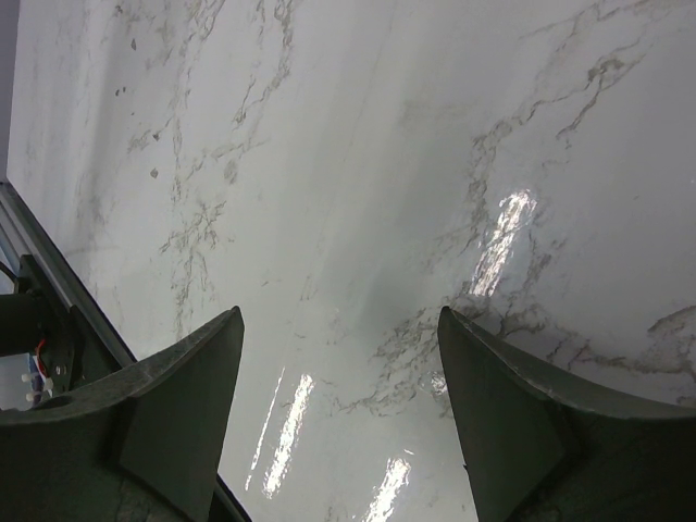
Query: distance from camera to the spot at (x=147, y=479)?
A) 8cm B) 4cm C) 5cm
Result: A
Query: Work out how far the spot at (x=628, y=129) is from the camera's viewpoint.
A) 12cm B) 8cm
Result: A
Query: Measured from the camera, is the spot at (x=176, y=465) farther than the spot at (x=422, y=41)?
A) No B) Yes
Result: A
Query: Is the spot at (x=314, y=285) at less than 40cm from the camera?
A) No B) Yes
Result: B
